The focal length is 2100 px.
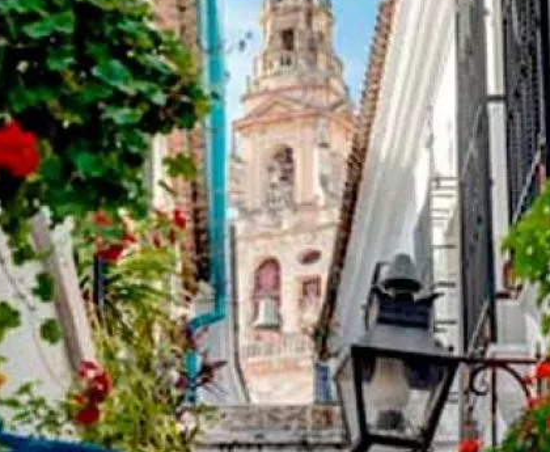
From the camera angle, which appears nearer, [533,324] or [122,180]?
[122,180]

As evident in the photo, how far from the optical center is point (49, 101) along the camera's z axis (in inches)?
145

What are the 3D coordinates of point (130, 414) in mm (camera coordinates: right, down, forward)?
(-460, 599, 6670)

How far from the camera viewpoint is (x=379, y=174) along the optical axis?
21.0 metres

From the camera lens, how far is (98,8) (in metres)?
3.78

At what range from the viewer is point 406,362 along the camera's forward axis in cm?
663

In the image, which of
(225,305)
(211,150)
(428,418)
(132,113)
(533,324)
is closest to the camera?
(132,113)

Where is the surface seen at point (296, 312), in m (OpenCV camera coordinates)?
(0.73, 2.91, 70.80)

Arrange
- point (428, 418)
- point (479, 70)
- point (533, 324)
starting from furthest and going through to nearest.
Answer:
point (479, 70) → point (533, 324) → point (428, 418)

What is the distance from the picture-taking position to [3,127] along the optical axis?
3.76 m

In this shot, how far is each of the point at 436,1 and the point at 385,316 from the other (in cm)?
962

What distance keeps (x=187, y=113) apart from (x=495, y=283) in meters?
6.57

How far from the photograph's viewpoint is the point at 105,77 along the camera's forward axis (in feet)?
12.3

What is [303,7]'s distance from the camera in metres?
74.3

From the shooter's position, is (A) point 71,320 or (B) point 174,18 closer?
(A) point 71,320

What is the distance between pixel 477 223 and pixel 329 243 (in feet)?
198

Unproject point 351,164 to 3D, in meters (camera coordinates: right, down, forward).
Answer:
(0.79, -0.64, 21.84)

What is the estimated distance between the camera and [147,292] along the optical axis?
768 cm

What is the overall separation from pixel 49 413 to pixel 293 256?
66.7 meters

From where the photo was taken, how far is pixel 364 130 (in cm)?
2098

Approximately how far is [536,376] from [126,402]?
137cm

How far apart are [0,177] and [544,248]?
3.40 ft

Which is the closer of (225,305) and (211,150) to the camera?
(211,150)
